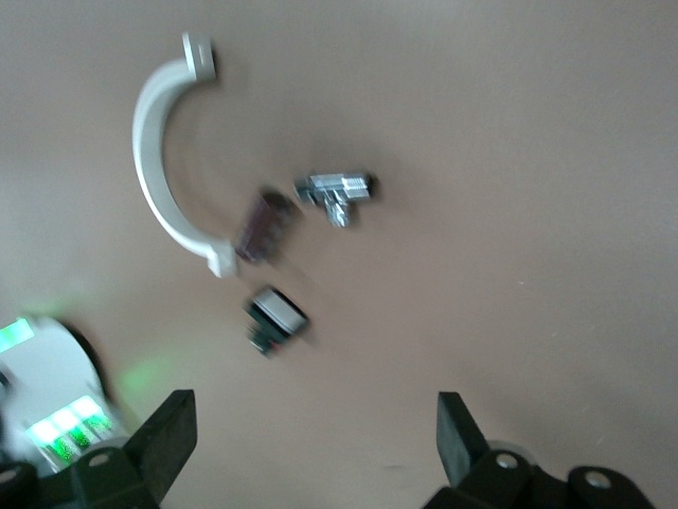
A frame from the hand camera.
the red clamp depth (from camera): not found
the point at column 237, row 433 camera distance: 46.8 cm
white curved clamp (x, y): column 160, row 171
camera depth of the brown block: 33.6 cm
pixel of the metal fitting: column 336, row 191
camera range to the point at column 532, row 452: 31.6 cm
